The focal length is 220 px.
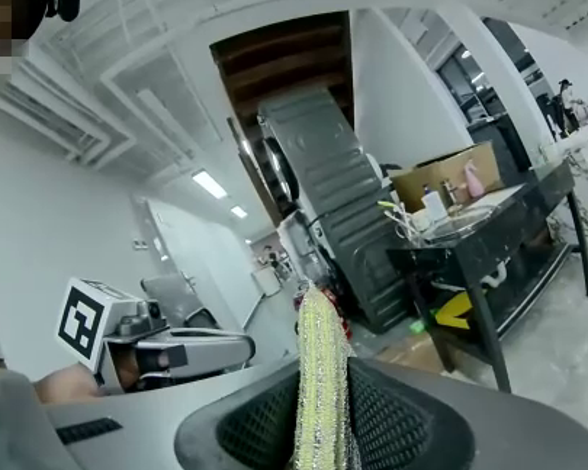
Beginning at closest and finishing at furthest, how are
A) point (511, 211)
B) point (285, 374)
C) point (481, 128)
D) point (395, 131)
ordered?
1. point (285, 374)
2. point (511, 211)
3. point (481, 128)
4. point (395, 131)

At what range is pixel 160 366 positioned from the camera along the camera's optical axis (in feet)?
0.531

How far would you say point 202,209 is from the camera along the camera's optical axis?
3.979 metres

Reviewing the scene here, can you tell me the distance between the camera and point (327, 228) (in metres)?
1.278

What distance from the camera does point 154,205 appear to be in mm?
2400

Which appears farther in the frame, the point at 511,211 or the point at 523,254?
the point at 523,254

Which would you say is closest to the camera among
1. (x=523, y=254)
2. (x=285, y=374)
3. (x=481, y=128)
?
(x=285, y=374)

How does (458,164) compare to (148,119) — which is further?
(148,119)

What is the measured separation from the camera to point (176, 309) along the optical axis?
1594mm

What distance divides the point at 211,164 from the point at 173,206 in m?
0.787

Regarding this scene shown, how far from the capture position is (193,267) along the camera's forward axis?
2635 millimetres

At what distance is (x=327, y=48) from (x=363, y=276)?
220.5 cm

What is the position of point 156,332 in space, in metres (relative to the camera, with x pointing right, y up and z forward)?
(-0.147, -0.098, 0.203)

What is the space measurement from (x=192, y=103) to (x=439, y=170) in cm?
212.2

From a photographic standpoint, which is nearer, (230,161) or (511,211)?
(511,211)

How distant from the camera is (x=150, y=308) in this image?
0.711 ft

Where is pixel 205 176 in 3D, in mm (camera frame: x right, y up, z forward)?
(-1261, 830, 3040)

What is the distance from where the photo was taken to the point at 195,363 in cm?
16.8

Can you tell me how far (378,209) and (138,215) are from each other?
2.279 m

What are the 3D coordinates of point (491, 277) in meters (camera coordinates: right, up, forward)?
(1.082, -0.229, 0.899)

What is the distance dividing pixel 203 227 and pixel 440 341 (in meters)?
3.925

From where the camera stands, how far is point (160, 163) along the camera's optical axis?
237.4 cm

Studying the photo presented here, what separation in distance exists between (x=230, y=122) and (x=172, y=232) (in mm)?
1423
